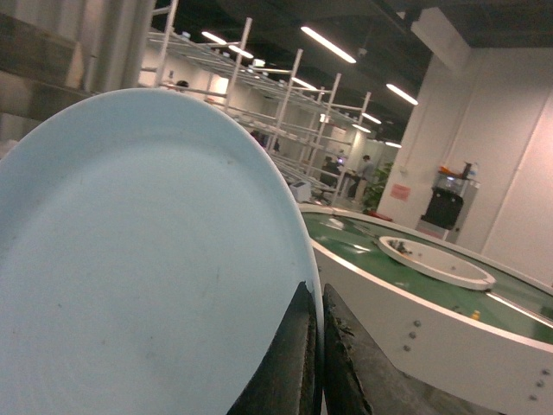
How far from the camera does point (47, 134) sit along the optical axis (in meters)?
0.151

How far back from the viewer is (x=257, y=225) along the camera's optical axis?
119 mm

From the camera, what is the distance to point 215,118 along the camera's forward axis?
12.5cm

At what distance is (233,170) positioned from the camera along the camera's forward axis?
0.414 feet

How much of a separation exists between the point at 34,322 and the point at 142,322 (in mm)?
48

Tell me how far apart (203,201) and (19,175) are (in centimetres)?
9.1

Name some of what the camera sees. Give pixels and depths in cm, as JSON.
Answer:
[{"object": "pale blue disc", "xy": [148, 260], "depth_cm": 13.4}]

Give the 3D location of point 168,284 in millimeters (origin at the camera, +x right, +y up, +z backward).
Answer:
(-42, -26, -129)

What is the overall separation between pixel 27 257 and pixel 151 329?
0.229ft

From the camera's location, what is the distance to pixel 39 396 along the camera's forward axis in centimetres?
12.7

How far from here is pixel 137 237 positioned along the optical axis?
13.8 cm

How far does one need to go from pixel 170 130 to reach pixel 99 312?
7.7 centimetres

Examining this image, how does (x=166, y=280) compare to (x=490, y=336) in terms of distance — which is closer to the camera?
(x=166, y=280)

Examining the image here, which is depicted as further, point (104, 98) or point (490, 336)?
point (490, 336)

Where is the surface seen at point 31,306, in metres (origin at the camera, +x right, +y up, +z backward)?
(-0.102, -0.037, -0.140)

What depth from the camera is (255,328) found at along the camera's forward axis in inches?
4.33

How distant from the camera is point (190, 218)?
132mm
